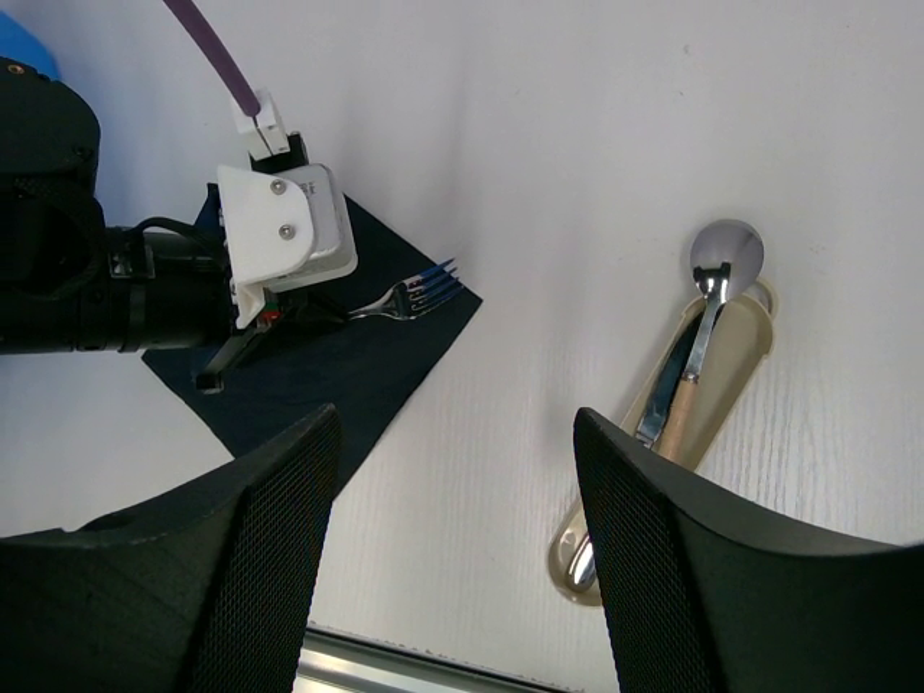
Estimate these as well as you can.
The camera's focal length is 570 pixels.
If the silver fork seen at 419,295 stays put, does the gripper need to shift left to align with it? Answer yes or no. -> Yes
Given that the silver fork seen at 419,295 won't move, must the spoon seen at 726,256 go left or right to reach it? -> Left
Given a maximum fingertip travel of 0.3 metres, is the silver knife seen at 582,569 out of reach of the gripper? Answer yes or no. -> No
Which horizontal direction does the silver fork seen at 419,295 take toward the beige holder seen at 742,338 in this image, right or left? -> Right
For the silver knife seen at 582,569 to reach the beige holder seen at 742,338, which vertical direction in the image does it need to move? -> Up
The silver knife seen at 582,569 stays where it is. Does the spoon seen at 726,256 need to move up or down in the image to get there? -> Down
